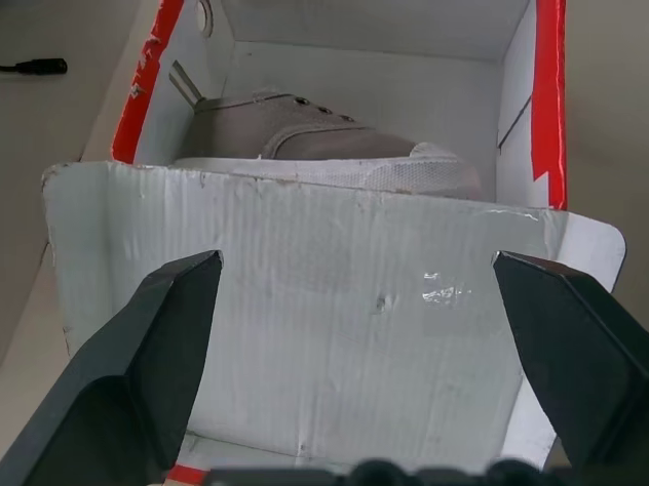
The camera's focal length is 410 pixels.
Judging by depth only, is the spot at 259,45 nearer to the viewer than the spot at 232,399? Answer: No.
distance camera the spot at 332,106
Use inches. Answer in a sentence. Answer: Its depth is about 10.6 inches.
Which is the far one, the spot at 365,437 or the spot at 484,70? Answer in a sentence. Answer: That would be the spot at 484,70.
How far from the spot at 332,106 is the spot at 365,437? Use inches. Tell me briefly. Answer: approx 7.9 inches
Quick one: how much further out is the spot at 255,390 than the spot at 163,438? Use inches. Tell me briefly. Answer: Looks like 5.0 inches.
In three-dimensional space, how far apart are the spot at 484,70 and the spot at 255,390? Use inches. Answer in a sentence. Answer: I'd say 9.4 inches.
